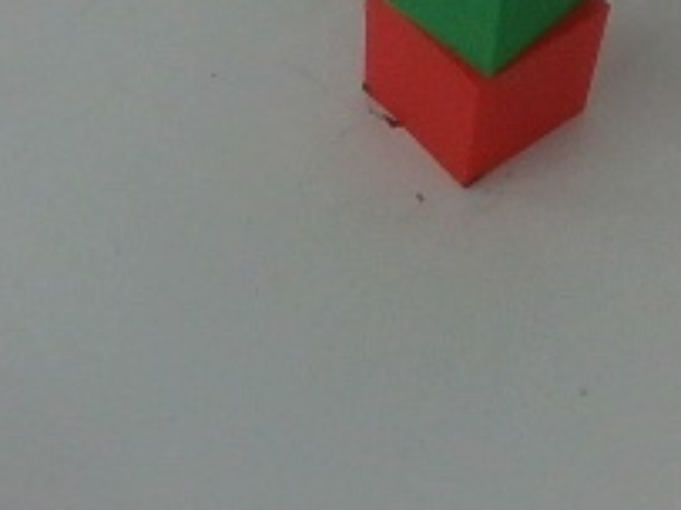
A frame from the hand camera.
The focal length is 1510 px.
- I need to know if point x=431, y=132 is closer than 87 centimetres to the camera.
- Yes
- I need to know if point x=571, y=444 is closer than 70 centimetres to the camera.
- Yes
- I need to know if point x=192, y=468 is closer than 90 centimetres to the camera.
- Yes
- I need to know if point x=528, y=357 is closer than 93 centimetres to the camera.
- Yes
